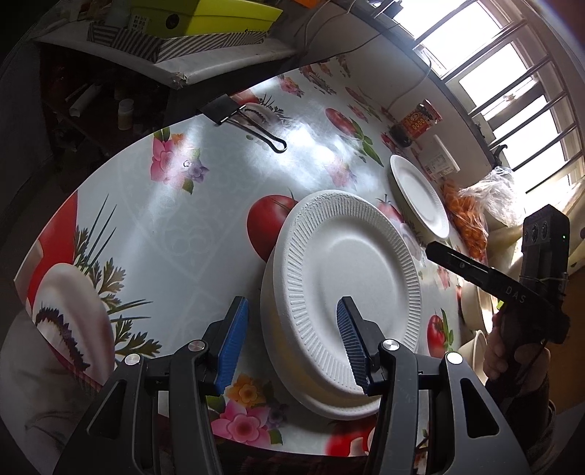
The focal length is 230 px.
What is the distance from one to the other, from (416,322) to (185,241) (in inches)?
8.25

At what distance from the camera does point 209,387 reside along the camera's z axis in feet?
0.209

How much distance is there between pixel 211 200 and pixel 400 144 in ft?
1.659

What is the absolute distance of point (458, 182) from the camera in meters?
0.624

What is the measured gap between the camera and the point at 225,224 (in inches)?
5.83

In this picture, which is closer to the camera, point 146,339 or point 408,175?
point 146,339

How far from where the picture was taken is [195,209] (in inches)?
5.47

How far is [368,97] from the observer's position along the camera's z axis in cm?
54.0

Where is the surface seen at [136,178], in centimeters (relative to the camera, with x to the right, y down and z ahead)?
(-8.7, -3.8, 10.1)

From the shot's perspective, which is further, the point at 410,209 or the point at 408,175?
the point at 408,175

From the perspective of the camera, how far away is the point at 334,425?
0.124m

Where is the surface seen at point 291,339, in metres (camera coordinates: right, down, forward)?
(0.000, 0.053, 0.118)

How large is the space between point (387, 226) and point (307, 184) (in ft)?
0.291

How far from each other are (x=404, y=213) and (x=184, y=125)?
0.997 feet

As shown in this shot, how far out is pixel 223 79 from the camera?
11.23 inches

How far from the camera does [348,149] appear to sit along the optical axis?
0.947ft

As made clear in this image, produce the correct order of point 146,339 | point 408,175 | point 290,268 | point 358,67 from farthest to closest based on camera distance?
1. point 358,67
2. point 408,175
3. point 290,268
4. point 146,339

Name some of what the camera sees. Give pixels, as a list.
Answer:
- barred window (512, 84)
